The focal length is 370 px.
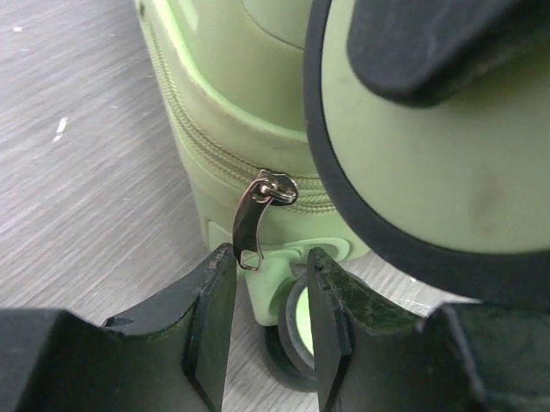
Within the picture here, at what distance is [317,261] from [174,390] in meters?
0.068

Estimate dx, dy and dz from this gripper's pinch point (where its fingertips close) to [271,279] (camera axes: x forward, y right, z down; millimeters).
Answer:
(29, 0, 16)

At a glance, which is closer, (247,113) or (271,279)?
(247,113)

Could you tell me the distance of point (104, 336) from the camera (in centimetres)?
4.2

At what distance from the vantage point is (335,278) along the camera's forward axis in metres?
0.103

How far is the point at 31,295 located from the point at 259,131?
18.3 centimetres

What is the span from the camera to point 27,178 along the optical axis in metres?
0.248

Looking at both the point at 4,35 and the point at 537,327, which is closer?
the point at 537,327

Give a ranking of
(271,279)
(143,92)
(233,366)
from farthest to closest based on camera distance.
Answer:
1. (143,92)
2. (233,366)
3. (271,279)

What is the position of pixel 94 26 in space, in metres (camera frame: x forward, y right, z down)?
(0.333, -0.162, -0.162)

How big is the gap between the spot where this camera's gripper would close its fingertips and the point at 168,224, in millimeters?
118

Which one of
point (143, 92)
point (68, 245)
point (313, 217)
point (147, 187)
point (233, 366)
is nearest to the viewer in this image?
point (313, 217)

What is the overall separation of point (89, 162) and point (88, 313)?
108mm

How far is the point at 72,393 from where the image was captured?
3.6cm

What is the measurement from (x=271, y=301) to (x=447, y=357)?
15.2 centimetres

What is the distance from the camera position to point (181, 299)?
87 millimetres

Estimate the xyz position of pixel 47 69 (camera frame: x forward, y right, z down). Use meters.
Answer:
(0.299, -0.184, -0.110)

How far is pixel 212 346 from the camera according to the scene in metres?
0.092

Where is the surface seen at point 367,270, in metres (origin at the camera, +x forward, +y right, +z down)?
(0.248, 0.062, 0.043)

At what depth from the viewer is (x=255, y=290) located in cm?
18.1

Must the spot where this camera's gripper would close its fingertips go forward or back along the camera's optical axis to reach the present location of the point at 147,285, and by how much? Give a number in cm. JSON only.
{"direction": "forward", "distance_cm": 7.4}

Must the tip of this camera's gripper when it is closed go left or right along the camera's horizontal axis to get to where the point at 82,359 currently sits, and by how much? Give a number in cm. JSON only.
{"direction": "left", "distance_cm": 1.8}

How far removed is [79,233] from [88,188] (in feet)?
0.110

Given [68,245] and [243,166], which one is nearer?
[243,166]

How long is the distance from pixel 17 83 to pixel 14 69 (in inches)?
0.62

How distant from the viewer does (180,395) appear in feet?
0.209

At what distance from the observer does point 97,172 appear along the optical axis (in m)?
0.258
